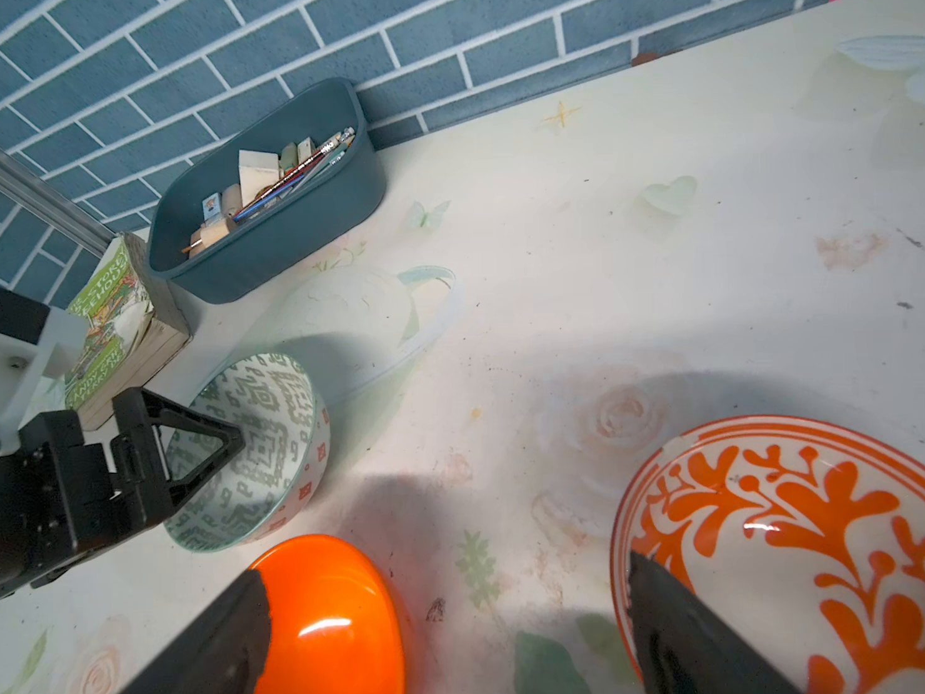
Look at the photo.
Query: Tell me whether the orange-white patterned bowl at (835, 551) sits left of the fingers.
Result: No.
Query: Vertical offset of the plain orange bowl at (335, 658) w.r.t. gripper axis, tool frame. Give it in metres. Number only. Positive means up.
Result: -0.148
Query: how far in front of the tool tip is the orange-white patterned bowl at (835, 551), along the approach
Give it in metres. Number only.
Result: 0.056
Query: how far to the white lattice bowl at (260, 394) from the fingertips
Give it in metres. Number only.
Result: 0.247
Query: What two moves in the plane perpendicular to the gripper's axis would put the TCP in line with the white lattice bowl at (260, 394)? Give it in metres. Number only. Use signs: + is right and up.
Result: -0.132, -0.080
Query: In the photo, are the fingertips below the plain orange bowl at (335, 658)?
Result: No.
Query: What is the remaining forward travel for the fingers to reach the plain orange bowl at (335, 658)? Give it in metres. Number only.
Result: 0.065
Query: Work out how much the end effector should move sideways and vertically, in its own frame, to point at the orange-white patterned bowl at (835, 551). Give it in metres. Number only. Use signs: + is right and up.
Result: 0.160, -0.059
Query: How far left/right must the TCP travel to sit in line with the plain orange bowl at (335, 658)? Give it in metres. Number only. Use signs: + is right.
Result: -0.056
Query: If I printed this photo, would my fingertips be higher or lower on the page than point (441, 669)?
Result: Higher.
